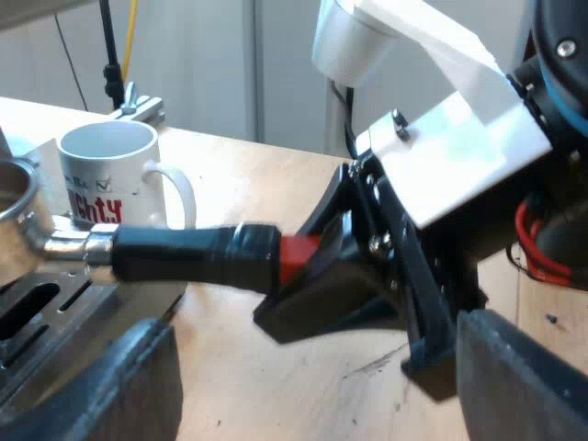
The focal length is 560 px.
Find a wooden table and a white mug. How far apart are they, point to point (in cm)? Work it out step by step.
Wooden table: pixel (275, 386), depth ≈ 37.8 cm
White mug: pixel (110, 175), depth ≈ 44.8 cm
Gap in the image plane ≈ 20.2 cm
Depth gap = 44.8 - 37.8 = 7.0 cm
Straight-line distance = sqrt(gap in the image plane^2 + depth gap^2) = sqrt(20.2^2 + 7.0^2) = 21.4 cm
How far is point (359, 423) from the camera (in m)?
0.36
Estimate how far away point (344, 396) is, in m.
0.37
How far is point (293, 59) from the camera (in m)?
1.23
